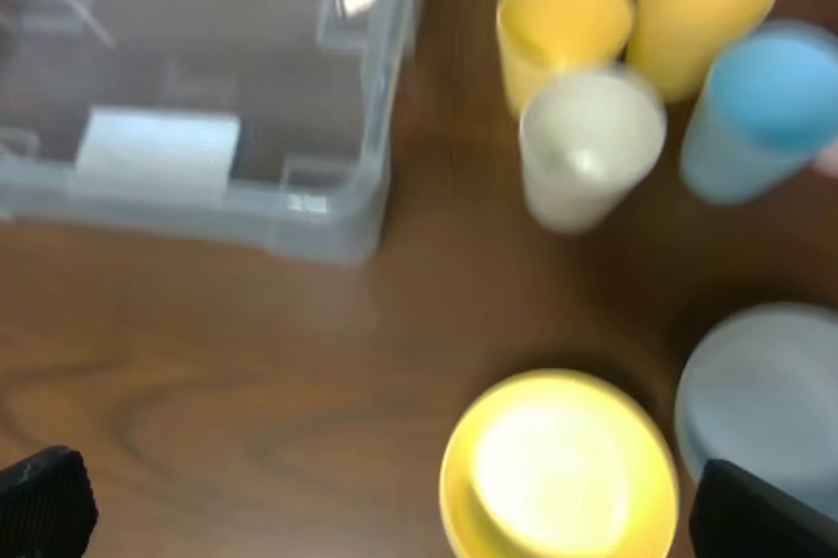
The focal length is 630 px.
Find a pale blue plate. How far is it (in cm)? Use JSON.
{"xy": [805, 417], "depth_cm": 35.5}
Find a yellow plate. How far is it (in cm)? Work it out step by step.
Location: (561, 493)
Edges: (439, 496), (677, 496)
Size in pixels = 677 - 439 = 238 px
Physical size ≈ 12.4 cm
Distance = focal length · physical size / size in pixels = 630 · 12.4 / 238 = 32.8 cm
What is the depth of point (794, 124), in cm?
34.6
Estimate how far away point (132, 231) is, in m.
0.45
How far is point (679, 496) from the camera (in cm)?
35.2
